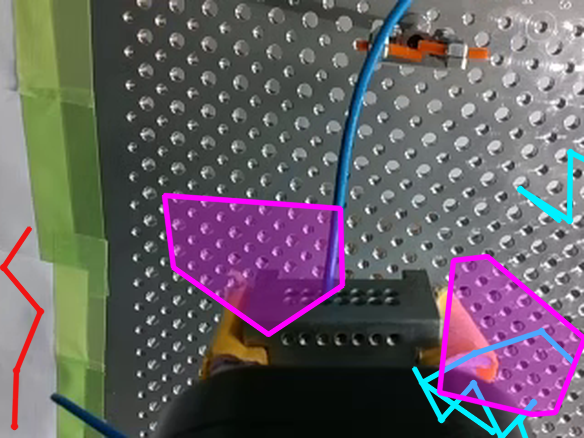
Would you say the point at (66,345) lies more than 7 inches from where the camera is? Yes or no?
yes
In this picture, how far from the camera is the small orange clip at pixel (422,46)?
From the viewpoint of this photo, the small orange clip at pixel (422,46) is 6.7 inches away.
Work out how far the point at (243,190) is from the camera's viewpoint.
The point at (243,190) is at a depth of 14.5 inches.
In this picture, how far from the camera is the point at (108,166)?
The distance from the camera to the point at (108,166) is 15.0 inches.
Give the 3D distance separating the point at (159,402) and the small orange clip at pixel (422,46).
Taking depth into account, the point at (159,402) and the small orange clip at pixel (422,46) are 14.5 inches apart.
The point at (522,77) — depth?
The point at (522,77) is at a depth of 12.3 inches.
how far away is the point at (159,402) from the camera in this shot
The scene depth at the point at (159,402) is 17.5 inches.
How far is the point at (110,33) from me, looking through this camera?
Seen from the camera, the point at (110,33) lies at a depth of 13.7 inches.
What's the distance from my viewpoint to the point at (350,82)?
The picture puts the point at (350,82) at a depth of 13.1 inches.
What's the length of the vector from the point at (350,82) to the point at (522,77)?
Going straight from the point at (350,82) to the point at (522,77) covers 3.9 inches.
